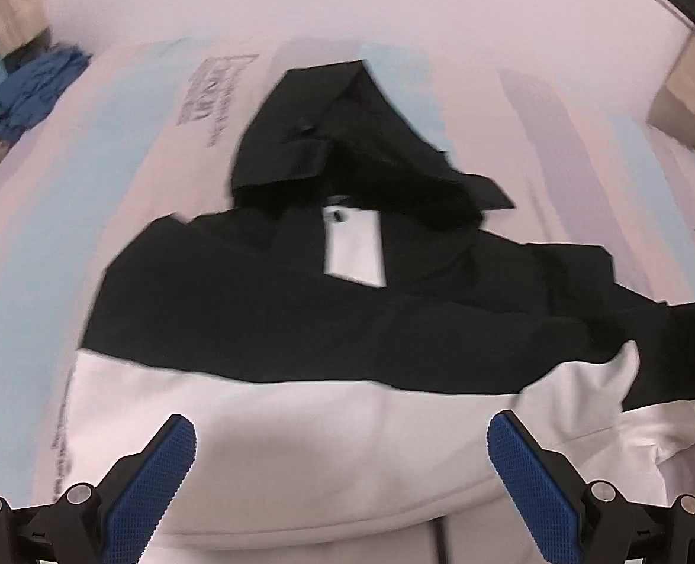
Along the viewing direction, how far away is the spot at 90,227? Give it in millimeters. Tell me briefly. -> The scene depth at the spot at 90,227 is 351mm.
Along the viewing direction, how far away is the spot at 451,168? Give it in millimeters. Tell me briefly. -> The scene depth at the spot at 451,168 is 453mm.
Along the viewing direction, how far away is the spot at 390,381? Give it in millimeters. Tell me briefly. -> The scene depth at the spot at 390,381 is 271mm.
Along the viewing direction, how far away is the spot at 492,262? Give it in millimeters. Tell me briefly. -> The scene depth at the spot at 492,262 is 354mm.
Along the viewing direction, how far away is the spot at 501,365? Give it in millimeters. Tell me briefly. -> The scene depth at the spot at 501,365 is 288mm.
